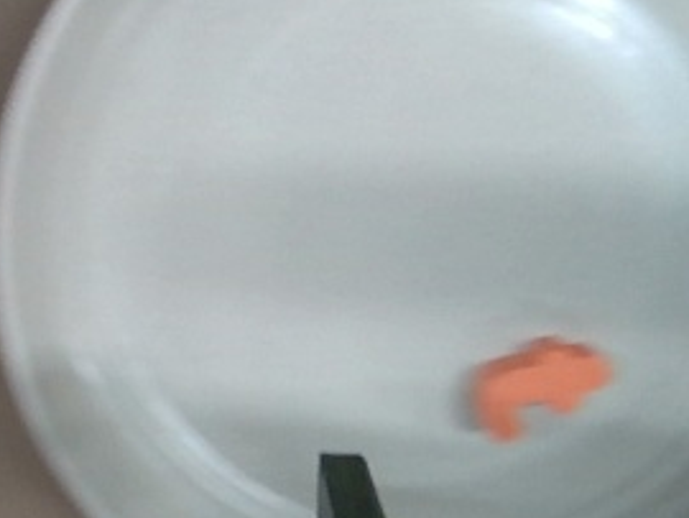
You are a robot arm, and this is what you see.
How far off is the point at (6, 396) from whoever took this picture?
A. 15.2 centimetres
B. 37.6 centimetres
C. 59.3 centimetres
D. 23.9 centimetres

D

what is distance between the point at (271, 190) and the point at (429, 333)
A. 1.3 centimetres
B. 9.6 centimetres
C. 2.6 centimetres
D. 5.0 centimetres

D

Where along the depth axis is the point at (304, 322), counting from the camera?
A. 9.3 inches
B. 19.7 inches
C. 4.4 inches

A

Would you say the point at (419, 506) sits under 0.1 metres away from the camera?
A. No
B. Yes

A

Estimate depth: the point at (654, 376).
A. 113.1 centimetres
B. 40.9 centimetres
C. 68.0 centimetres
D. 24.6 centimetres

D

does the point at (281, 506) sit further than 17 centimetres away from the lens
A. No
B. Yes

B

